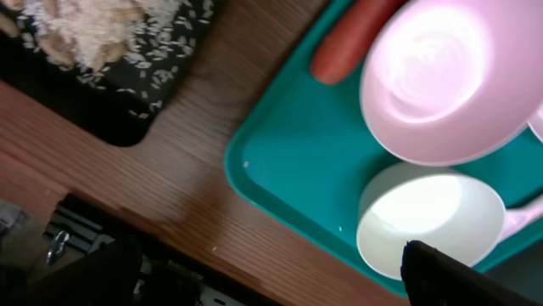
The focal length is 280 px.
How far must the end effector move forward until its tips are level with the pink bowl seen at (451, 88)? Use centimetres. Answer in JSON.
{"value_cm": 14.5}

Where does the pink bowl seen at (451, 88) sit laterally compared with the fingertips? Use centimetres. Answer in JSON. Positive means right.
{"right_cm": 14.2}

